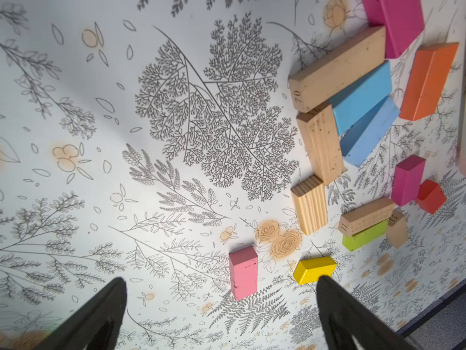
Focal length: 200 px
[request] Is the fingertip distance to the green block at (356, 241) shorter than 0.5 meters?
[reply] Yes.
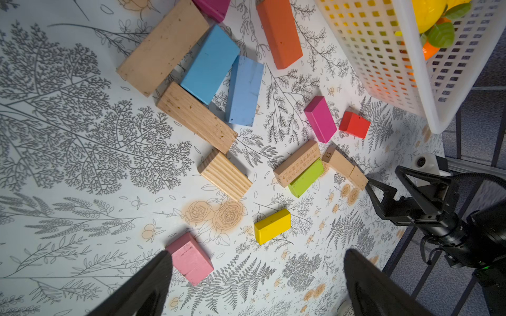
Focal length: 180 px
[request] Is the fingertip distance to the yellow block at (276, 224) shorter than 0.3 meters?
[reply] Yes.
